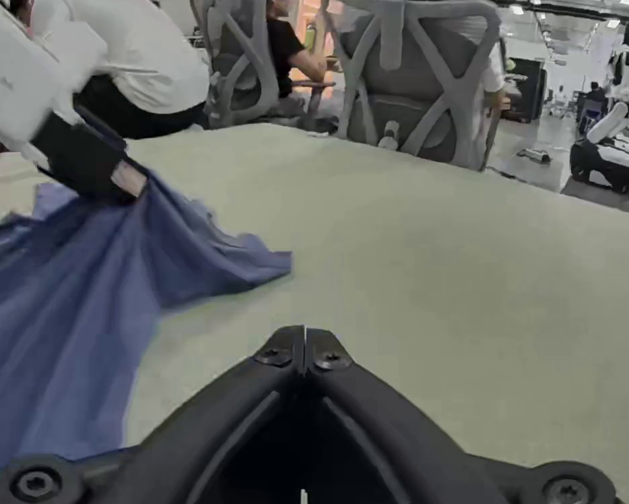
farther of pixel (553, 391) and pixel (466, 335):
pixel (466, 335)
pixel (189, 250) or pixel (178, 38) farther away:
pixel (178, 38)
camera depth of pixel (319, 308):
37.9 centimeters
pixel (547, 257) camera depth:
51.1 centimeters
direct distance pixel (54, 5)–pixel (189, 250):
105.6 centimeters
